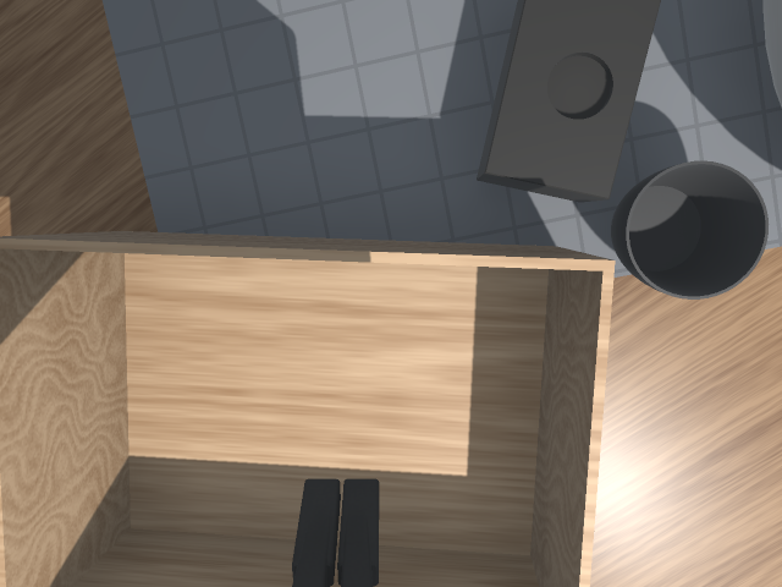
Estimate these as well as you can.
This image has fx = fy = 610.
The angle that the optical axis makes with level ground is 82 deg.
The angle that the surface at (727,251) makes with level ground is 82 deg.
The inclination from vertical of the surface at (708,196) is 12 deg.
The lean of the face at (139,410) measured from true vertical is 90 deg.
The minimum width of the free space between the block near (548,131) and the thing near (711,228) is 0.8cm.
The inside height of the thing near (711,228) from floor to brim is 4.0cm.
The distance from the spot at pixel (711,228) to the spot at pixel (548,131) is 8.7cm.
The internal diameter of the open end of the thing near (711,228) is 4.8cm.
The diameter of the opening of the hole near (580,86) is 2.3cm.
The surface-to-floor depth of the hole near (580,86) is 0.5cm.
